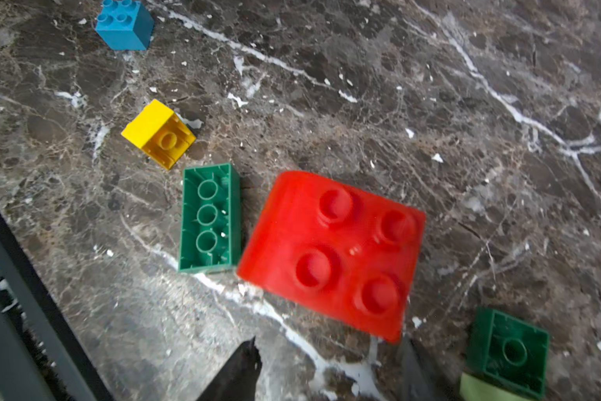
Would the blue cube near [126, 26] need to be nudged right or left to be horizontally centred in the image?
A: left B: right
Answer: B
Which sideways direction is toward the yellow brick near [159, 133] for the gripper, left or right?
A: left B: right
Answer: A
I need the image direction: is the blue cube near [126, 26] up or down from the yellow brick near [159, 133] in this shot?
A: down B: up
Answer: B
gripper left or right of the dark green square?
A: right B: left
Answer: B
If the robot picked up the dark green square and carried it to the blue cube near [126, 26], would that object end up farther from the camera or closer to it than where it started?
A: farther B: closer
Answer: A
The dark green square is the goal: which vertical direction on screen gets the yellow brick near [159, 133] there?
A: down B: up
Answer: A
